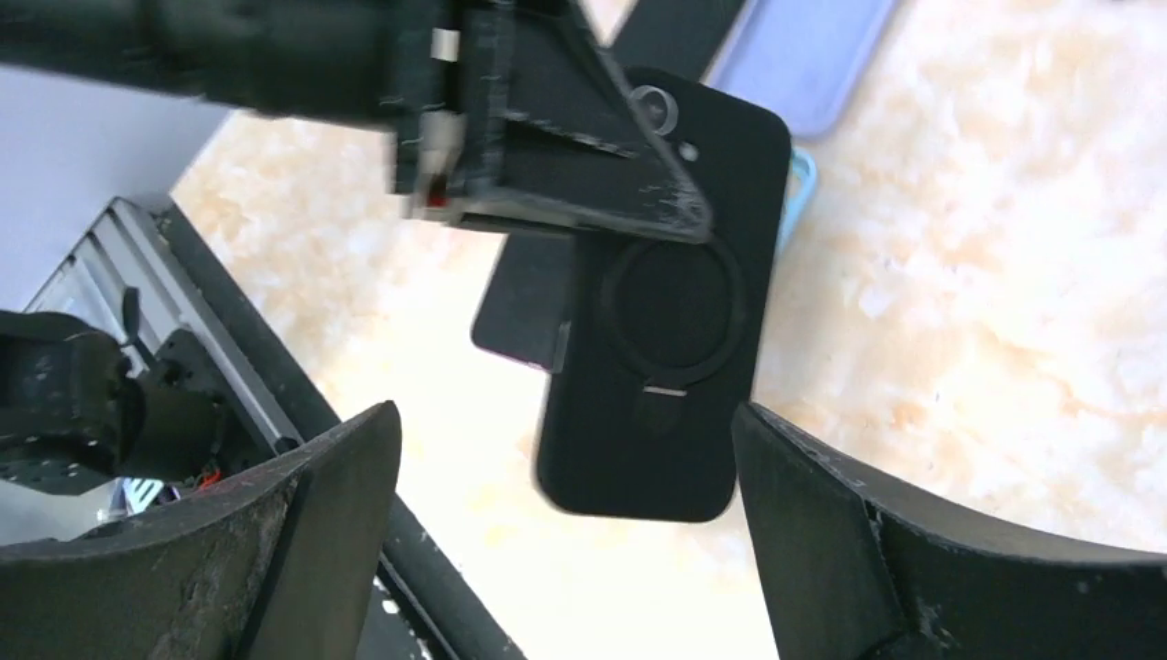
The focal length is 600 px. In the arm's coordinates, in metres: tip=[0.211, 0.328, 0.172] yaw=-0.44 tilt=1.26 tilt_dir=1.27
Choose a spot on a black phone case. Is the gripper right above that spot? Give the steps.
Black phone case: pixel (650, 385)
Going straight down, the gripper lands at: (629, 448)
Gap right in the image ≈ 0.008 m
Gap up in the image ≈ 0.019 m
Image right, in the arm's axes = (cos(yaw), sin(yaw)) = (cos(-0.44), sin(-0.44)) = (0.905, -0.426)
Image up, in the arm's axes = (-sin(yaw), cos(yaw)) = (0.426, 0.905)
Move = gap right × image right + gap up × image up = 0.008 × (0.905, -0.426) + 0.019 × (0.426, 0.905) = (0.015, 0.014) m
New position = tip + move = (0.211, 0.328) + (0.015, 0.014) = (0.226, 0.342) m
Distance to move = √(0.015² + 0.014²) = 0.021 m
Lined up (within 0.02 m)? 0.021 ≥ 0.02, so no
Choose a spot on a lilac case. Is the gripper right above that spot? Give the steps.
Lilac case: pixel (800, 44)
Going straight down, the gripper lands at: (629, 448)
Gap right in the image ≈ 0.077 m
Gap up in the image ≈ 0.236 m
Image right, in the arm's axes = (cos(yaw), sin(yaw)) = (cos(-0.44), sin(-0.44)) = (0.905, -0.426)
Image up, in the arm's axes = (-sin(yaw), cos(yaw)) = (0.426, 0.905)
Move = gap right × image right + gap up × image up = 0.077 × (0.905, -0.426) + 0.236 × (0.426, 0.905) = (0.170, 0.181) m
New position = tip + move = (0.211, 0.328) + (0.170, 0.181) = (0.381, 0.509) m
Distance to move = √(0.170² + 0.181²) = 0.248 m
Lined up (within 0.02 m)? 0.248 ≥ 0.02, so no
